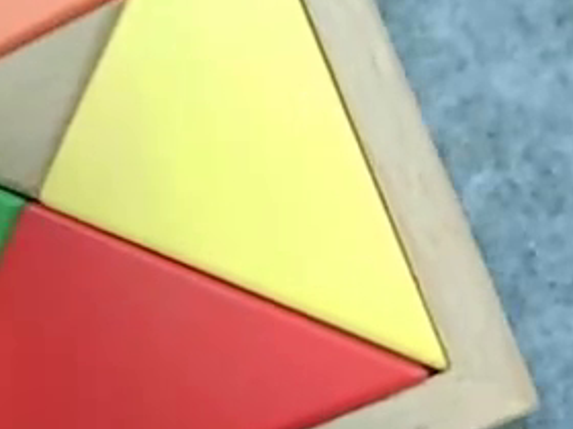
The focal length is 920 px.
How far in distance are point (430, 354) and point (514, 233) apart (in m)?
0.023

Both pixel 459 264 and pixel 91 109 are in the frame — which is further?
pixel 91 109

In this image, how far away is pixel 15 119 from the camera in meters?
0.155

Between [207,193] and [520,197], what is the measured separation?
0.047m

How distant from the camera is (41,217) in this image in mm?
149

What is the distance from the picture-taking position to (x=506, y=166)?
138 mm

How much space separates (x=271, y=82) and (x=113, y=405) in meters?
0.053

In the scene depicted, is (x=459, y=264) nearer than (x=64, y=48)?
Yes

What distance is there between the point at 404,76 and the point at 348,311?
0.036m

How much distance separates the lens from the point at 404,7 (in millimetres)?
150

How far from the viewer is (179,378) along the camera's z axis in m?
0.137

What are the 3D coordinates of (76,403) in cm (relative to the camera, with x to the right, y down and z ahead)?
(-3.1, 2.8, 14.1)

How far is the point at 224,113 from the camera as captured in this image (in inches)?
5.70

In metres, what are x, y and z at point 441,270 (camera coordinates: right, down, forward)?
(0.022, 0.008, 0.131)

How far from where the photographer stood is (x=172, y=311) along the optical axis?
5.50 inches

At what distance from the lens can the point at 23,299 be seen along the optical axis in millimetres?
147

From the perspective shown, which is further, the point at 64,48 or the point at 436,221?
the point at 64,48

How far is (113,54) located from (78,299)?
0.038m

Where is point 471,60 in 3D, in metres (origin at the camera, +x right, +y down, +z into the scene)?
(0.029, -0.024, 0.144)

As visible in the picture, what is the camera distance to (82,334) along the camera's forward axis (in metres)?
0.143
